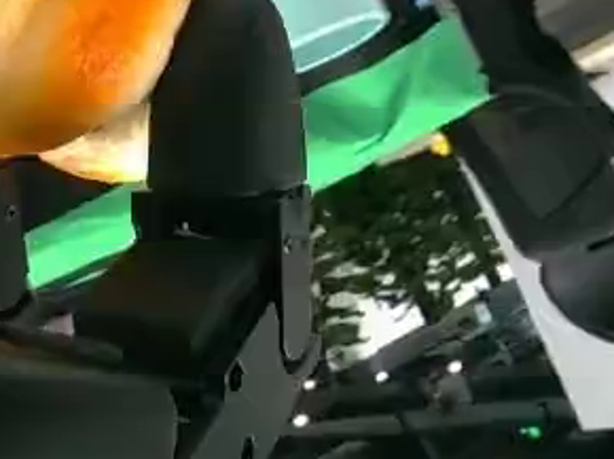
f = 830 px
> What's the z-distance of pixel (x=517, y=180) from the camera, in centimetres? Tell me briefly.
The estimated depth of pixel (x=517, y=180) from the camera is 140.5 cm.
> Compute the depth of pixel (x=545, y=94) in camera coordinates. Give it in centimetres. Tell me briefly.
In this image, the depth of pixel (x=545, y=94) is roughly 135.3 cm.
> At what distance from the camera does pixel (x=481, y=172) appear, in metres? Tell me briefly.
Pixel (x=481, y=172) is at a depth of 1.452 m.
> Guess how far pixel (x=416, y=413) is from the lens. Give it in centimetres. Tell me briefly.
The z-distance from the camera to pixel (x=416, y=413) is 459.1 cm.
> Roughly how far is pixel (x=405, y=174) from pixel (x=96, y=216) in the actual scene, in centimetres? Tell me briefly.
As the crow flies, pixel (x=405, y=174) to pixel (x=96, y=216) is 336.6 cm.
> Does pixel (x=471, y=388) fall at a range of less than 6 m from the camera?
Yes
